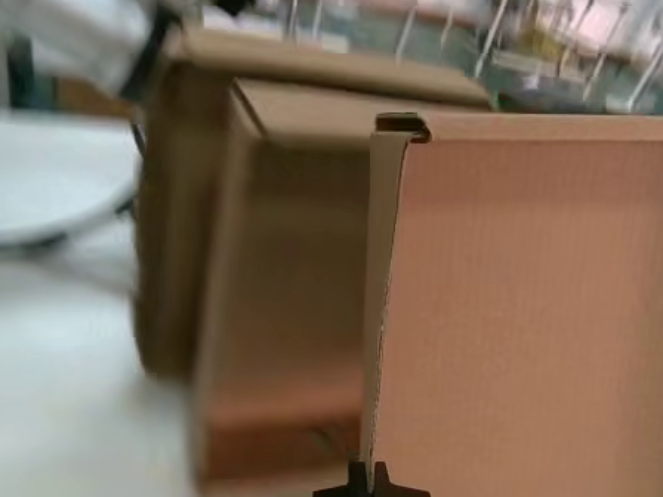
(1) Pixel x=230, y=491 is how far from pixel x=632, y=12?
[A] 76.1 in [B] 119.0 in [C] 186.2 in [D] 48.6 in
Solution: [C]
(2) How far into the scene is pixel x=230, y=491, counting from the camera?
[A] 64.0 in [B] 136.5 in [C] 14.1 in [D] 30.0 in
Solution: [C]
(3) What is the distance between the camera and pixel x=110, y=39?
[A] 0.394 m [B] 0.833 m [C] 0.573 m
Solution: [A]
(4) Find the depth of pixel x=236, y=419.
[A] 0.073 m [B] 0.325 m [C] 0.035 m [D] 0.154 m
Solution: [B]
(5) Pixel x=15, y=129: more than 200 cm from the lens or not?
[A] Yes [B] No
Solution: [B]
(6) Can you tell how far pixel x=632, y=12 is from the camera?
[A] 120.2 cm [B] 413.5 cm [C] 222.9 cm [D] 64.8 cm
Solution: [B]
